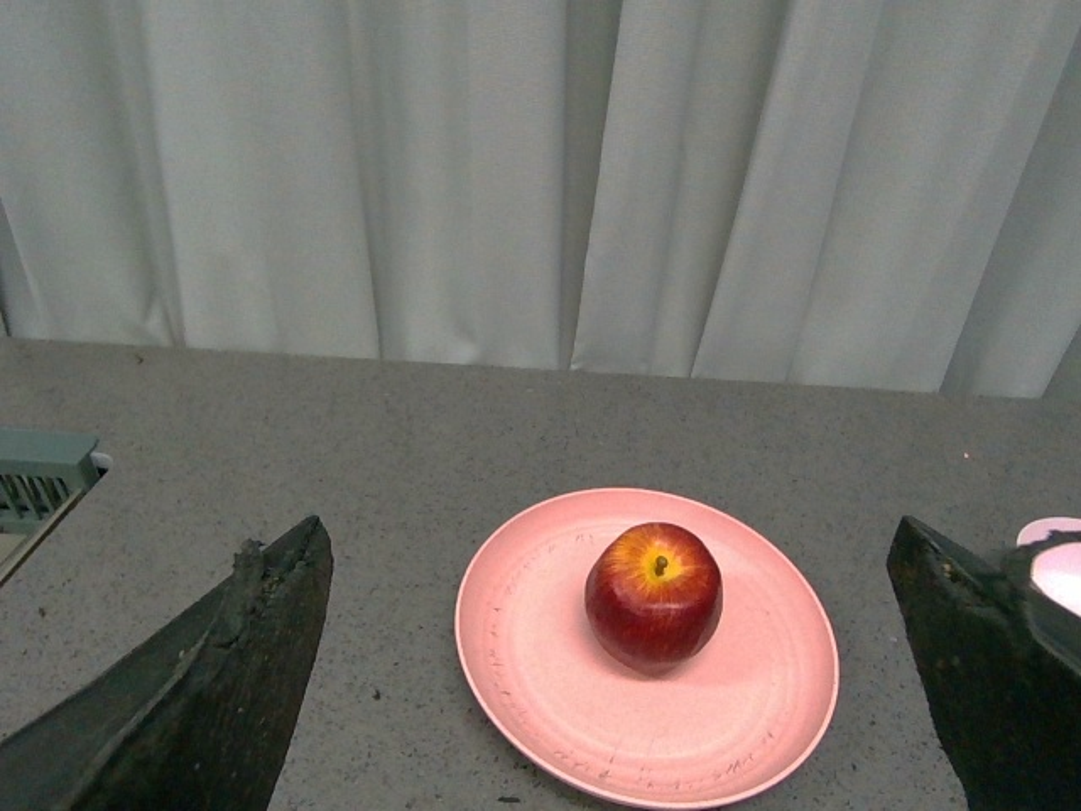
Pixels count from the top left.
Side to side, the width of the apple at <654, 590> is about 3.2 in.
